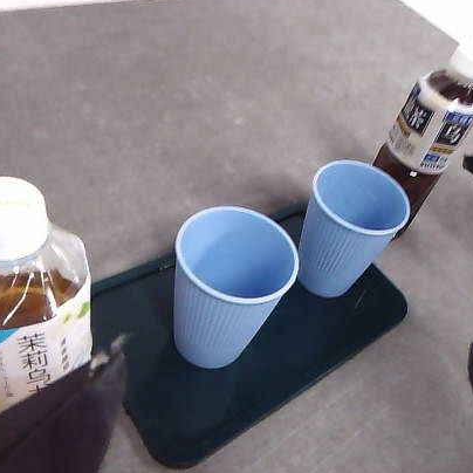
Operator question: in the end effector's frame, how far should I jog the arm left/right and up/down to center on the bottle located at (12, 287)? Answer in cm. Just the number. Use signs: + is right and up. -11.8, -2.7
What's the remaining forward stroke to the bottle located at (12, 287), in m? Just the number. 0.093
